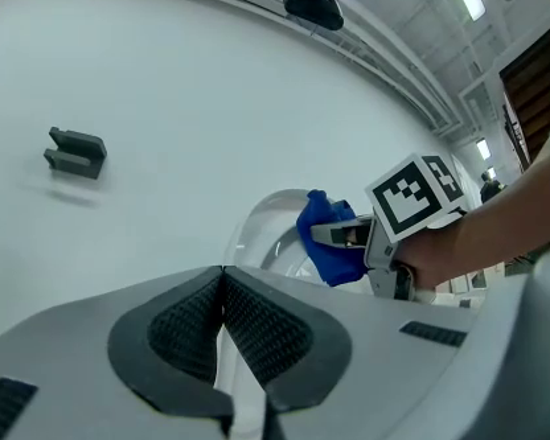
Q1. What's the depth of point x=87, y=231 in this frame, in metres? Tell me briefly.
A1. The depth is 0.424m.

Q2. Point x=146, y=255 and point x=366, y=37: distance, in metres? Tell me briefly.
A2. Somewhere around 2.418m.

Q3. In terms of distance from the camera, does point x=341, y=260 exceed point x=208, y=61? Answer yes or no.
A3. No.

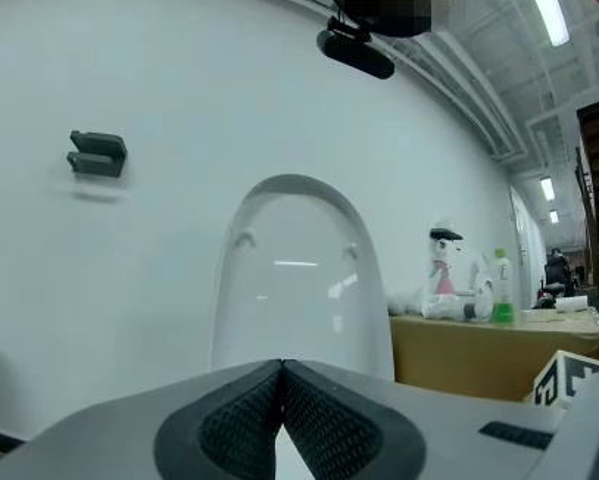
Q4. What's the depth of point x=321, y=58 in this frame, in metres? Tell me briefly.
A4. The depth is 1.214m.

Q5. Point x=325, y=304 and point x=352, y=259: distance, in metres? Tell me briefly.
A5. Somewhere around 0.136m.

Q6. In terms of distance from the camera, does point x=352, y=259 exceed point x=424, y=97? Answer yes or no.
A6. No.

